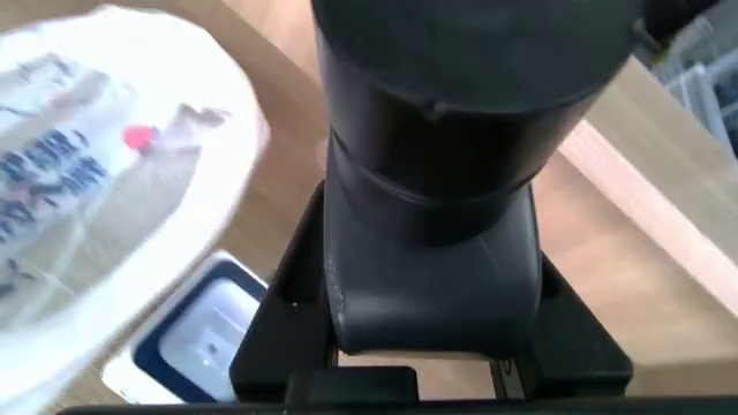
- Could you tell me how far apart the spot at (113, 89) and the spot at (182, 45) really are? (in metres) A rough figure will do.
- 0.07 metres
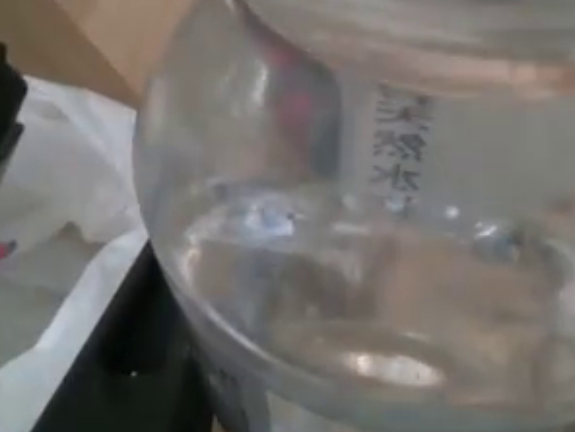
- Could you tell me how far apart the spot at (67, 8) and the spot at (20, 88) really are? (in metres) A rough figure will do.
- 0.39 metres
